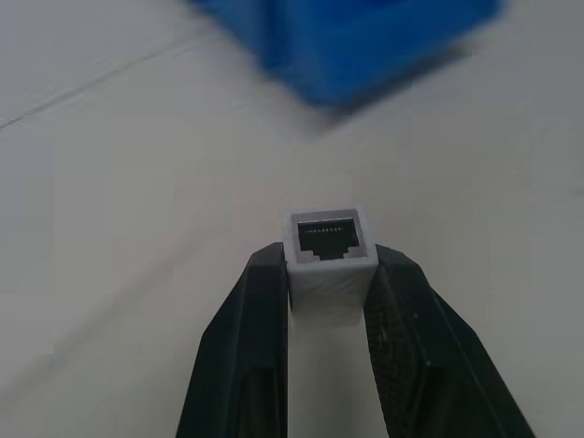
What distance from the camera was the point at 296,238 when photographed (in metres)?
0.085

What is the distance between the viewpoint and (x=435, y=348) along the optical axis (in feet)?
0.197

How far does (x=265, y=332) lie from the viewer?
2.51 inches

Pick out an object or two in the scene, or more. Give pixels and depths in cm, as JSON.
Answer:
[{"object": "white coupler", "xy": [330, 240], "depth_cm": 8.5}]

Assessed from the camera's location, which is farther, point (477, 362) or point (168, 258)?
point (168, 258)

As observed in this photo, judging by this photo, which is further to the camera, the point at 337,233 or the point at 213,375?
the point at 337,233

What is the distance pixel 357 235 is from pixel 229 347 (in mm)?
38

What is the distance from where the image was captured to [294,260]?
8.2cm

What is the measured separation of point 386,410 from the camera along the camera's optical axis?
7.5 cm

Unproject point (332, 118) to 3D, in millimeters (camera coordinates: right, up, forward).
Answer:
(21, 53, 192)

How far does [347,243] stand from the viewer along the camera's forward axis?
0.277 feet

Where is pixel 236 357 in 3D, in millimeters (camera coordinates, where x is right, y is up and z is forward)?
(-9, -23, 61)

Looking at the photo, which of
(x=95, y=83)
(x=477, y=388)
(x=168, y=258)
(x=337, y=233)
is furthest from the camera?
(x=95, y=83)

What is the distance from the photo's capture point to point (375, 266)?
0.266 feet

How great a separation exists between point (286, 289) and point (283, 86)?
0.510 ft

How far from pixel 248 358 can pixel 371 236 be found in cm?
3.9

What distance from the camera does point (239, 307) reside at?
2.69 inches

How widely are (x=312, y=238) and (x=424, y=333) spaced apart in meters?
0.033
